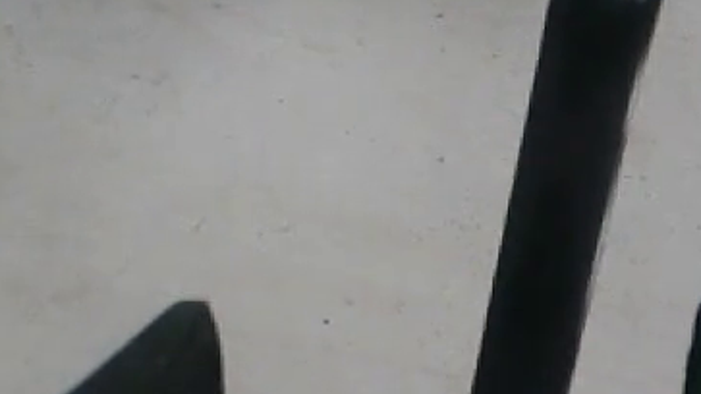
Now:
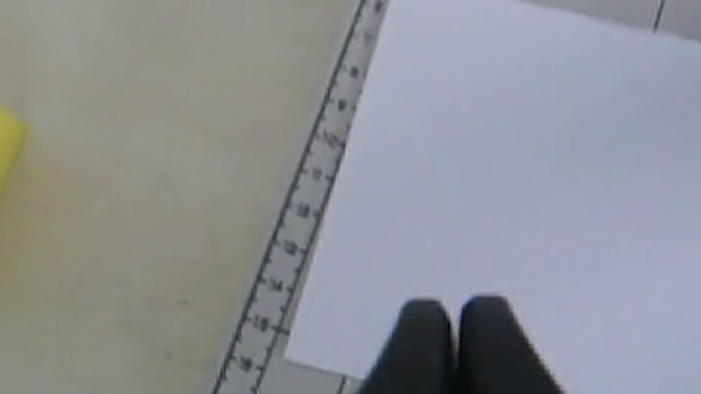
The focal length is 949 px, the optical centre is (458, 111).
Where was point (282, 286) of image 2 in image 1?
out of view
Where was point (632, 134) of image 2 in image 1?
out of view
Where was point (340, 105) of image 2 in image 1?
out of view
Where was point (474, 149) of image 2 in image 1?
out of view
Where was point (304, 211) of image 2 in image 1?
out of view
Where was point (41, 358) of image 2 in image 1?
out of view
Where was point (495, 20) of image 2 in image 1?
out of view
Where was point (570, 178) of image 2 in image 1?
out of view
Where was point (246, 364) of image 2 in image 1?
out of view
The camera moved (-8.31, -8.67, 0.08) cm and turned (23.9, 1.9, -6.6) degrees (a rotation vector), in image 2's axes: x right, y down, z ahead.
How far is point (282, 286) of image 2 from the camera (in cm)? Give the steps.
Same point in image 1: out of view, so can't triangulate
Depth ≈ 25.2 cm
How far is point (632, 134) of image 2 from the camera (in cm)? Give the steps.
Same point in image 1: out of view, so can't triangulate
Depth ≈ 25.6 cm
